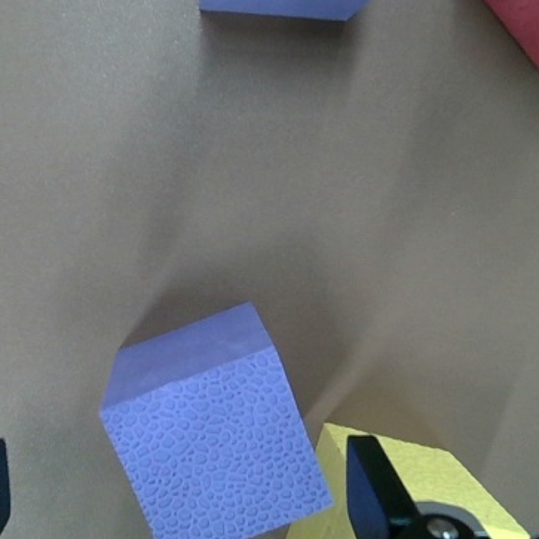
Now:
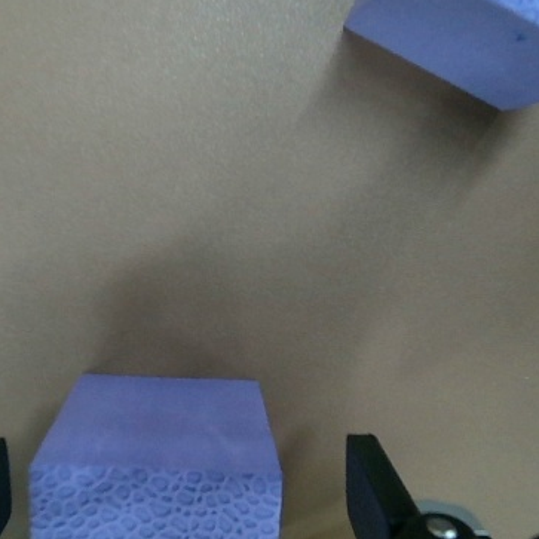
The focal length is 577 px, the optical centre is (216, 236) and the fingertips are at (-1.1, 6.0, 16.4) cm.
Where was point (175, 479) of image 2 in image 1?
[202, 380]
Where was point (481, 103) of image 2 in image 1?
[327, 21]
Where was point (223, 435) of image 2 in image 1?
[229, 342]
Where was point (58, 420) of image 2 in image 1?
[109, 382]
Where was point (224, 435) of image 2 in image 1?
[230, 341]
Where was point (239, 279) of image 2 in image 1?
[204, 231]
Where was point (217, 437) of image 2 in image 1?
[224, 344]
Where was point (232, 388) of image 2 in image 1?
[230, 313]
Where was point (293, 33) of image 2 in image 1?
[164, 30]
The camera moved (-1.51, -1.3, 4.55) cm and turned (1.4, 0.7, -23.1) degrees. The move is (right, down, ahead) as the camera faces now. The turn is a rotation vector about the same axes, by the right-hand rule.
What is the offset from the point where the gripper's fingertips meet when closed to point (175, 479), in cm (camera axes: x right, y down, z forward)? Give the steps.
Match in image 1: (202, 380)
Lens distortion: small
Without the rotation = (202, 380) rotated by (-1.4, -0.7, 23.1) degrees = (136, 376)
Shift in y = 376 - 479 = -103 px
Pixels from centre = 376 - 236 = 140 px
Depth = (focal length · move down - pixels from centre · move ahead) / shift = (577 · (-1.3) - 140 · 4.55) / (-103) = (-750.1 - 637) / (-103) = -1387.1 / (-103) = 13.5 cm
Right of the camera = (x - centre x) · depth / focal length = (175 - 216) · 13.5 / 577 = -1.0 cm
Down from the camera = (y - centre y) · depth / focal length = (479 - 236) · 13.5 / 577 = 5.7 cm
From the fingertips = (right, down, depth) - fingertips = (-1.0, 5.7, 13.5) - (-1.1, 6.0, 16.4) = (0.1, -0.3, -2.9) cm
Between the fingers? maybe
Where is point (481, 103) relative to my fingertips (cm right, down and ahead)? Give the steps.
Match in image 1: (327, 21)
Lens distortion: small
Without the rotation = (327, 21) rotated by (-1.4, -0.7, 23.1) degrees = (391, 96)
Shift in x = 391 - 481 = -90 px
Pixels from centre = 391 - 216 = 175 px
Depth = (focal length · move right - pixels from centre · move ahead) / shift = (577 · (-1.51) - 175 · 4.55) / (-90) = (-871.27 - 796.25) / (-90) = -1667.52 / (-90) = 18.5 cm
Right of the camera ≈ 8.7 cm
Down from the camera ≈ -4.4 cm
From the fingertips = (right, down, depth) - fingertips = (8.7, -4.4, 18.5) - (-1.1, 6.0, 16.4) = (9.8, -10.4, 2.1) cm
Between the fingers? no
